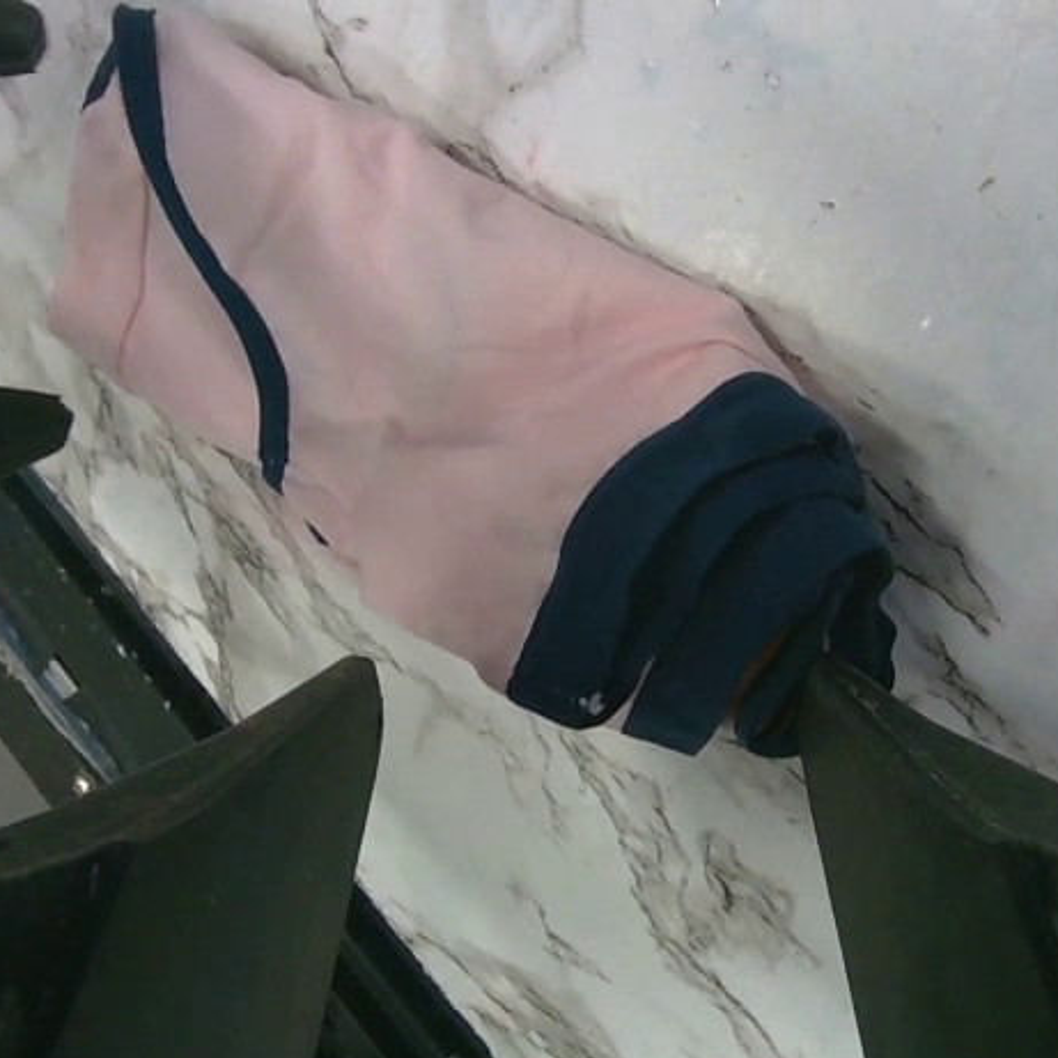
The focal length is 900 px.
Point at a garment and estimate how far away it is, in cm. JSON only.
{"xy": [556, 453], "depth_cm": 15.3}
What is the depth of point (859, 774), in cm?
11.0
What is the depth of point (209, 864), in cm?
8.8
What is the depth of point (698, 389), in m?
0.144
